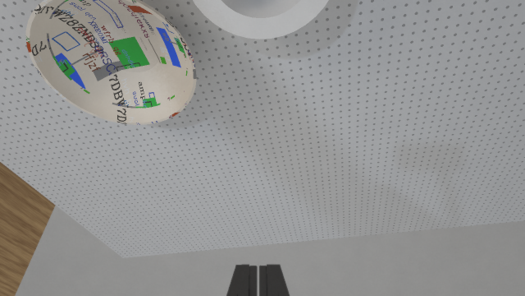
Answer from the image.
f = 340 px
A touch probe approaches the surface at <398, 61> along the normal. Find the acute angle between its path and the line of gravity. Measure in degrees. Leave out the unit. 0
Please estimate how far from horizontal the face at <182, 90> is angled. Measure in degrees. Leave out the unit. 53
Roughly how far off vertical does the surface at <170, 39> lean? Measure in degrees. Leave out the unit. 52
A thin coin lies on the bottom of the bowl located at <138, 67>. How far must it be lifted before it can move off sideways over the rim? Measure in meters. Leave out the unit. 0.038
